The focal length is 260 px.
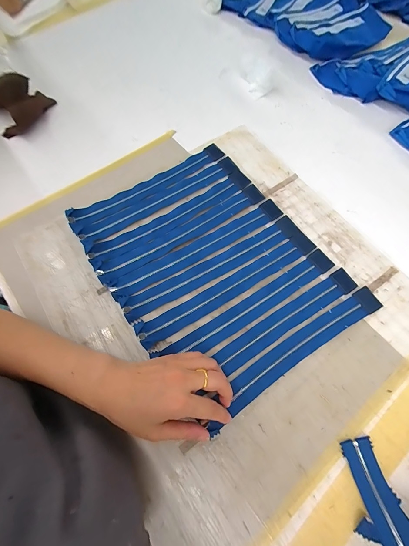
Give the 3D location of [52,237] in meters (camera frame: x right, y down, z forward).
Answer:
(-0.239, -0.057, 0.408)

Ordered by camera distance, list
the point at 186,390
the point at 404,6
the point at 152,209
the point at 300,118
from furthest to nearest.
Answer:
the point at 404,6, the point at 300,118, the point at 152,209, the point at 186,390

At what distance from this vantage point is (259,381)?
324 mm

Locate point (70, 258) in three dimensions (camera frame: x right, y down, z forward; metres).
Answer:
(-0.203, -0.022, 0.391)

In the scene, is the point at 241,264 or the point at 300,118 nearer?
the point at 241,264

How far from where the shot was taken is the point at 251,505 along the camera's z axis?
0.277 metres

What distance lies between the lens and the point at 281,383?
12.83 inches

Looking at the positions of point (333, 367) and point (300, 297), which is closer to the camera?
point (333, 367)

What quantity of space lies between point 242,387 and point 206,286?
0.461 feet

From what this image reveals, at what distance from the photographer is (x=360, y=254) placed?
1.315 ft

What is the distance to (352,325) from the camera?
1.165 ft

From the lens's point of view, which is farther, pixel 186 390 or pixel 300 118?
pixel 300 118

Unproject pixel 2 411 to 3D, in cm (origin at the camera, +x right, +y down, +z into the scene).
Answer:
(-15.8, 10.8, 20.2)

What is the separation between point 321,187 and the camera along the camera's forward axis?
1.512 ft

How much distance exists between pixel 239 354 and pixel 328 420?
0.418 feet

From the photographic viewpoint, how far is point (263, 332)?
350mm

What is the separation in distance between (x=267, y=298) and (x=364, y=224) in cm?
22.3

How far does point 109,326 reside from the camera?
0.350m

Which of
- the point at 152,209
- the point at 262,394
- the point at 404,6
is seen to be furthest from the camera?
the point at 404,6

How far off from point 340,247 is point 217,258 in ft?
0.636

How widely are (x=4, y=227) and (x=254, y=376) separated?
0.443 m

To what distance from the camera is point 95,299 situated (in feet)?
1.206

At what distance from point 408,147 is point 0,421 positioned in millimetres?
696
